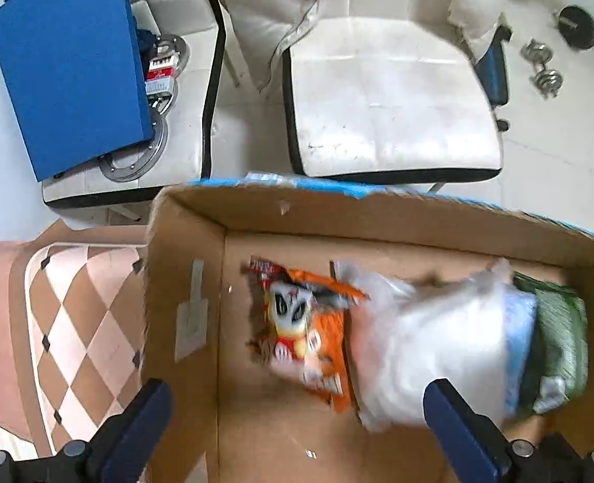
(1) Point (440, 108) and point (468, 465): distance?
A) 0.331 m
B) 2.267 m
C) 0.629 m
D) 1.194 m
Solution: C
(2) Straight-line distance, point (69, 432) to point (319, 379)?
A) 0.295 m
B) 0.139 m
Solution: A
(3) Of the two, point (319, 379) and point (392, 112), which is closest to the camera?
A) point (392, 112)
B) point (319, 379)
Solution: B
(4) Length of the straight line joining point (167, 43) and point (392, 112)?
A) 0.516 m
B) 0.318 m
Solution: A
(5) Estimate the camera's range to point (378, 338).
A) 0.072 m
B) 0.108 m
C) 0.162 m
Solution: C
